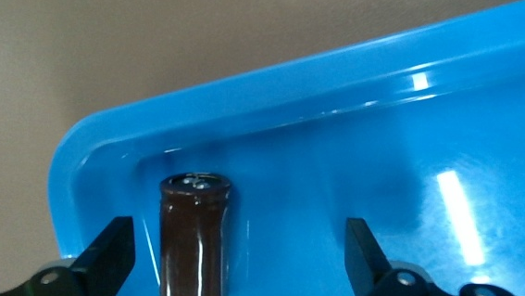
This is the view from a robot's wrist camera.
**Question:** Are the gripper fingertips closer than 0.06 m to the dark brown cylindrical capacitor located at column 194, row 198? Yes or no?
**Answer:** Yes.

